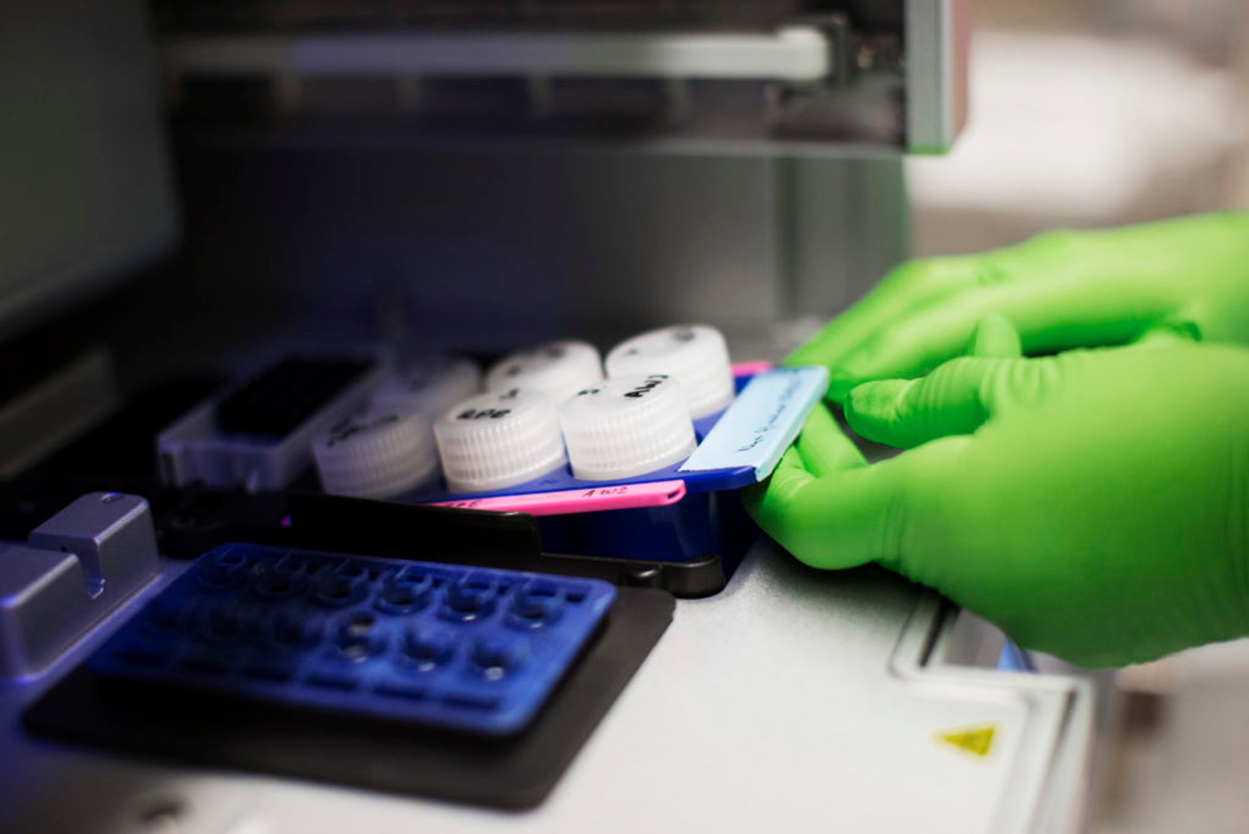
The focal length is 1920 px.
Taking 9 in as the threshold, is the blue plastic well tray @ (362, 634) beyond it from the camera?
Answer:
Yes.
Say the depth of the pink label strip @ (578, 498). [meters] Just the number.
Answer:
0.563
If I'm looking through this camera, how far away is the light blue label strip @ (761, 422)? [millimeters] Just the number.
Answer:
587
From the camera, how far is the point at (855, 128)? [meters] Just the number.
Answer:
0.682
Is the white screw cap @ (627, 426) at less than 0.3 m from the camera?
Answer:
No.
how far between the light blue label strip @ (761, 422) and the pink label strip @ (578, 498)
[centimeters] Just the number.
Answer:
6.4
